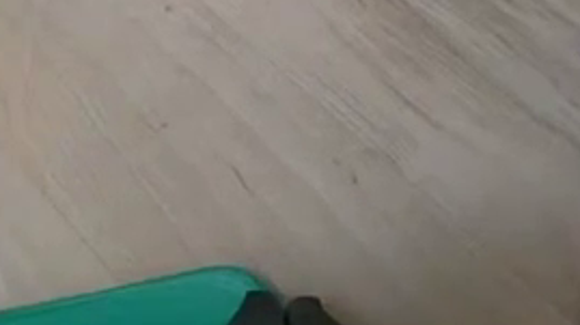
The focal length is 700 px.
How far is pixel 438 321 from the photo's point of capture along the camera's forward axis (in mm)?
100

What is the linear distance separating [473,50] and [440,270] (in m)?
0.032

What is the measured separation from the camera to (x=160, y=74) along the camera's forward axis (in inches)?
4.54

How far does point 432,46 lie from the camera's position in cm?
10.5

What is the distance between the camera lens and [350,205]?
0.105 meters

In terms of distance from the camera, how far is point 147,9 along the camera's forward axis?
4.61 inches

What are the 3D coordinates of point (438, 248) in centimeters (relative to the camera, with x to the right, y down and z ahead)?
(2.1, 1.3, 10.1)

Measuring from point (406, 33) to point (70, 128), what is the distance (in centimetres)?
5.8

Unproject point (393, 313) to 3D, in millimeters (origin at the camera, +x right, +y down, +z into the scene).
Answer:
(15, 22, 102)

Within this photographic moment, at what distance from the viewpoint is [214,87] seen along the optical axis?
0.113 metres

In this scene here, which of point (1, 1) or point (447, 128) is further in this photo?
point (1, 1)

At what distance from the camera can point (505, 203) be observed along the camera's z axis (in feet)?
0.328

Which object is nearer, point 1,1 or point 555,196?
point 555,196

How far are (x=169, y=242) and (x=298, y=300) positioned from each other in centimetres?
2.4

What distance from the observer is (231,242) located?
10.9 cm

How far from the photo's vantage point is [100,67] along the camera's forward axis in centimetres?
11.8

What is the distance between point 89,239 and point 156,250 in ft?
0.042

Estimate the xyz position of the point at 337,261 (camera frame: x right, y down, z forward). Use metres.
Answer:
(0.007, 0.015, 0.105)

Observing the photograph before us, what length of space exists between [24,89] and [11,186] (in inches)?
0.70
